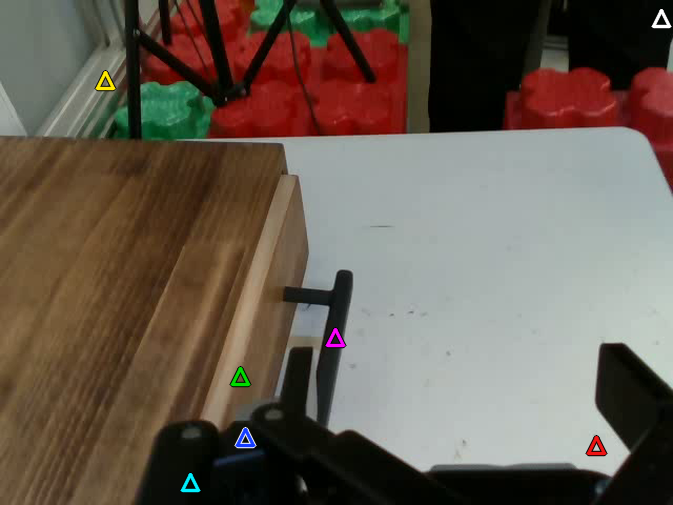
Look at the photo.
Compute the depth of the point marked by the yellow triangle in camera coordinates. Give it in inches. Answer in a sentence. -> Its depth is about 36.2 inches.
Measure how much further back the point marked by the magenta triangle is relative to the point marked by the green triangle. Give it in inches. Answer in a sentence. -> The point marked by the magenta triangle is farther by 3.1 inches.
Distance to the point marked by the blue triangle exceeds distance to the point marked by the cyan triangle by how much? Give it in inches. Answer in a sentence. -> The gap is 0.9 inches.
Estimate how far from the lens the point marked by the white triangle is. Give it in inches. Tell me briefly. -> About 47.8 inches from the camera.
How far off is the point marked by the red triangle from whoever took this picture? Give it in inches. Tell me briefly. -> 19.0 inches, roughly.
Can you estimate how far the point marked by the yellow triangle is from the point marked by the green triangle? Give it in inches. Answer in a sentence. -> My estimate is 25.9 inches.
